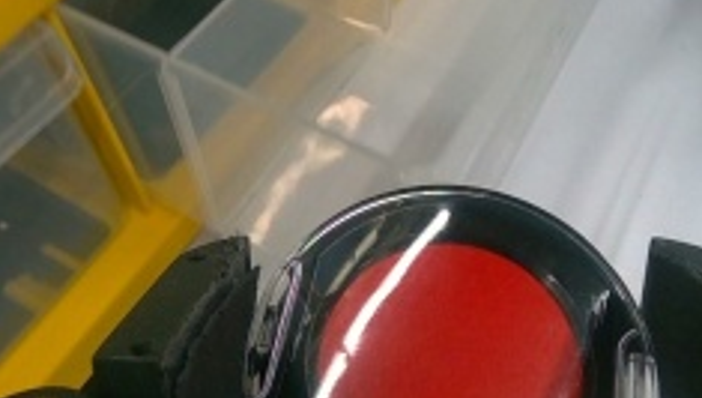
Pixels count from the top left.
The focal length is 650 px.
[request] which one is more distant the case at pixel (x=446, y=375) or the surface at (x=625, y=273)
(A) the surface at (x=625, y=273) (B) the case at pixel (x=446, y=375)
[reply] (A)
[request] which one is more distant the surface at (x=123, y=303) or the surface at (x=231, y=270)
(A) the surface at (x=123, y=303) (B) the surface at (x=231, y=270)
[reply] (A)
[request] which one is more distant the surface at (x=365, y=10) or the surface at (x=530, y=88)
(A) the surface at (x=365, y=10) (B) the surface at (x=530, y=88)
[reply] (A)
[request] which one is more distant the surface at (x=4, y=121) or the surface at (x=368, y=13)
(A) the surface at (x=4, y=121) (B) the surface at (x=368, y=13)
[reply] (B)
